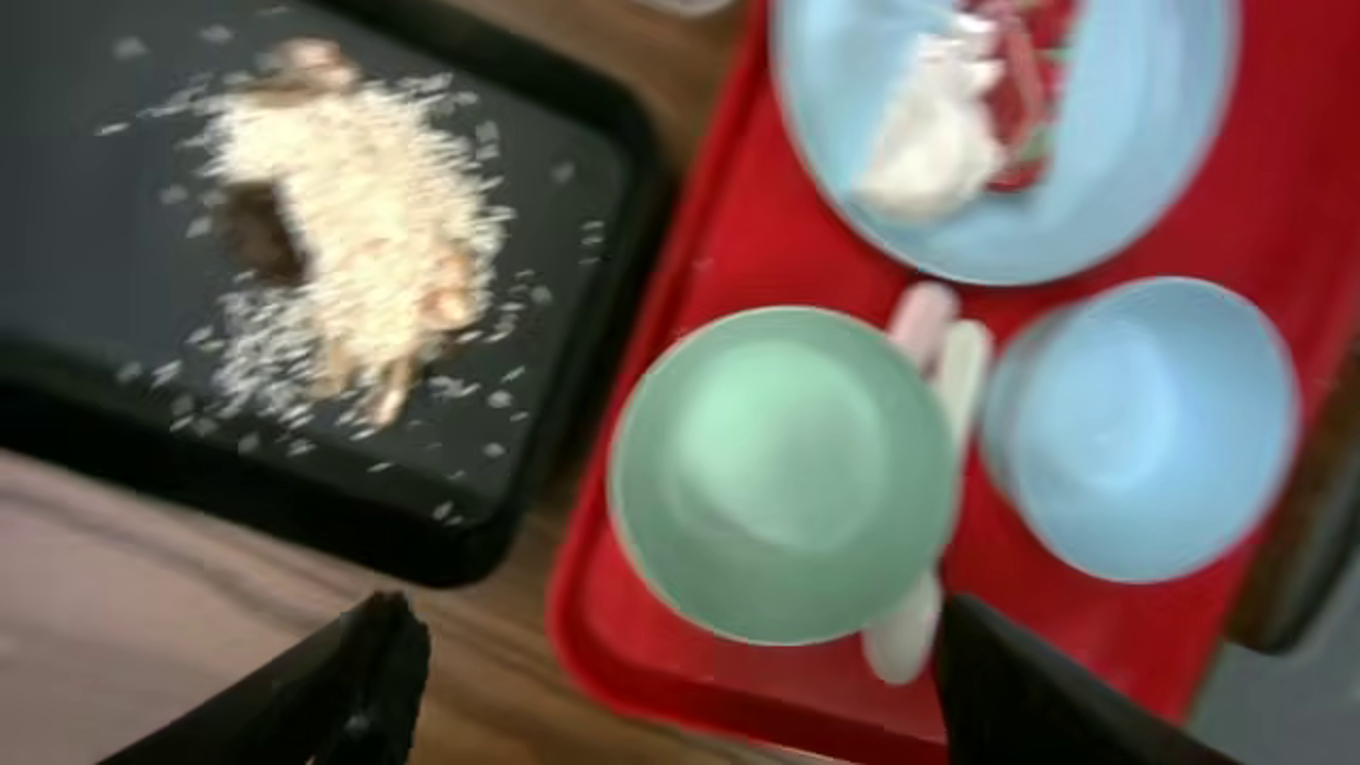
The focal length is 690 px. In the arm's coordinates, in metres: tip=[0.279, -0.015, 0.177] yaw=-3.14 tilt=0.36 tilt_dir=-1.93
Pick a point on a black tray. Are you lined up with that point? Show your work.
Black tray: at (128, 277)
Where the gripper would land: (620, 432)
Error right in the picture ≈ -0.178 m
Error up in the picture ≈ 0.052 m
Picture right, in the arm's axes = (cos(yaw), sin(yaw)) = (cos(-3.14), sin(-3.14)) = (-1.000, -0.002)
Picture up, in the arm's axes = (-sin(yaw), cos(yaw)) = (0.002, -1.000)
Move = error right × picture right + error up × picture up = -0.178 × (-1.000, -0.002) + 0.052 × (0.002, -1.000) = (0.178, -0.052) m
Goal = tip + move = (0.279, -0.015) + (0.178, -0.052) = (0.457, -0.067) m
Length of the move = √(0.178² + (-0.052)²) = 0.185 m
Lined up (within 0.02 m)? 0.185 ≥ 0.02, so no
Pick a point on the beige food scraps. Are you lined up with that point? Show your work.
Beige food scraps: at (351, 213)
Where the gripper would land: (620, 432)
Error right in the picture ≈ -0.097 m
Error up in the picture ≈ 0.076 m
Picture right, in the arm's axes = (cos(yaw), sin(yaw)) = (cos(-3.14), sin(-3.14)) = (-1.000, -0.002)
Picture up, in the arm's axes = (-sin(yaw), cos(yaw)) = (0.002, -1.000)
Move = error right × picture right + error up × picture up = -0.097 × (-1.000, -0.002) + 0.076 × (0.002, -1.000) = (0.097, -0.076) m
Goal = tip + move = (0.279, -0.015) + (0.097, -0.076) = (0.376, -0.091) m
Length of the move = √(0.097² + (-0.076)²) = 0.123 m
Lined up (within 0.02 m)? 0.123 ≥ 0.02, so no
